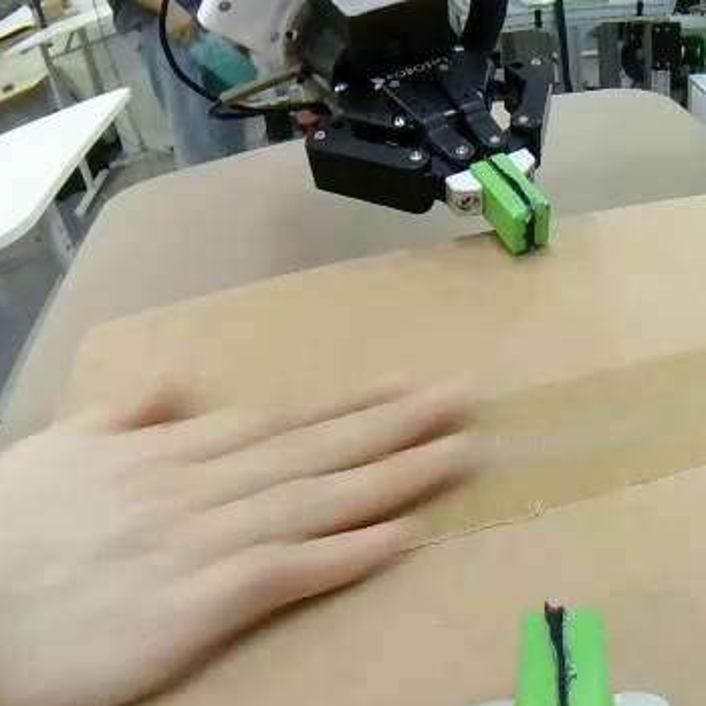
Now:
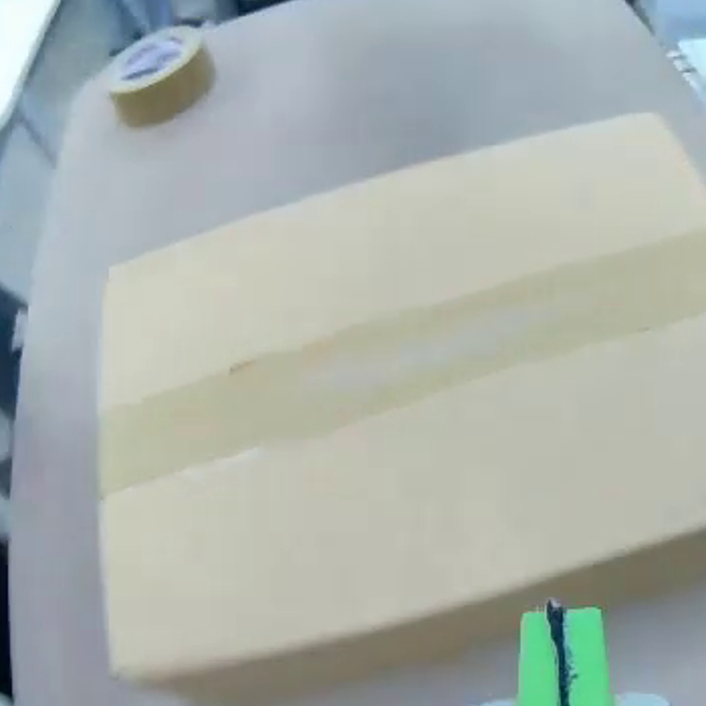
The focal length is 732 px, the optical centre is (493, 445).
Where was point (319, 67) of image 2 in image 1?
hidden
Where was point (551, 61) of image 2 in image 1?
[646, 184]
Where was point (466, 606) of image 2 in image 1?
out of view
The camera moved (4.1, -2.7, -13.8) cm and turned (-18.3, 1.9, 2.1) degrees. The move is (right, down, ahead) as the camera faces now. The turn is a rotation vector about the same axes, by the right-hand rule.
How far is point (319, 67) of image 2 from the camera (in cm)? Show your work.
In image 1: hidden, so can't triangulate
Depth by eye ≈ 62.0 cm
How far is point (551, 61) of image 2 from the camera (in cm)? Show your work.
In image 1: (646, 184)
Lens distortion: too large to triangulate
Depth by eye ≈ 59.3 cm
